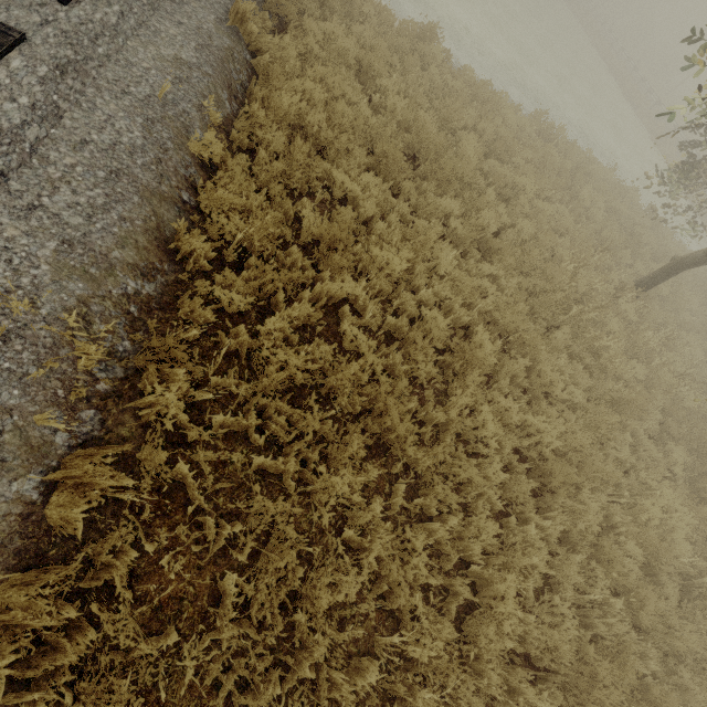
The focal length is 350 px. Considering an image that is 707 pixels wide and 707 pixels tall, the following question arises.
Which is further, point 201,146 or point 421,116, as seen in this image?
point 421,116

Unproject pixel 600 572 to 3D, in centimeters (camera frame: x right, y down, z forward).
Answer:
(334, 297, 479)

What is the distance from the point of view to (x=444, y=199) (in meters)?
7.02

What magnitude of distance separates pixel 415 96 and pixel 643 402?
848 centimetres

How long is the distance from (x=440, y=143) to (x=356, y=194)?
9.10 feet

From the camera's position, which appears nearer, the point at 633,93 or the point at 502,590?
the point at 502,590

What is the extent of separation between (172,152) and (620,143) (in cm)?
2764

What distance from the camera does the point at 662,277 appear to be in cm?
939

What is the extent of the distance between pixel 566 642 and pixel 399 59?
40.6 ft

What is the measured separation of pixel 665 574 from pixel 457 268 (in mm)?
5944

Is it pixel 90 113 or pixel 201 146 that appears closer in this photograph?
pixel 90 113

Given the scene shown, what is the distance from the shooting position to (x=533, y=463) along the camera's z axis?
217 inches

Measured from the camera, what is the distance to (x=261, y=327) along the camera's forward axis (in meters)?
3.90

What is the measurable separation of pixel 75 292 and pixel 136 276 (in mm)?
574

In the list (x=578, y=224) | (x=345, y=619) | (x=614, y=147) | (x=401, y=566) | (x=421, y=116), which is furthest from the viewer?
(x=614, y=147)

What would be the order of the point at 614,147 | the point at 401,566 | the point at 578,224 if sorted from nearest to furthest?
1. the point at 401,566
2. the point at 578,224
3. the point at 614,147

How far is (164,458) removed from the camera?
2879mm

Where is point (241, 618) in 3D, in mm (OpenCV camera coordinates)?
(-967, 2282, 3049)

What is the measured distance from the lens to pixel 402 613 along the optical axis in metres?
3.54

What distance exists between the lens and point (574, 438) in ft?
20.1

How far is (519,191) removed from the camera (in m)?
8.79

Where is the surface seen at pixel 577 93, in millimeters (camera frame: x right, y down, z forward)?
(13863, -16122, 21906)

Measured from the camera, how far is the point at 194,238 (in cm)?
393
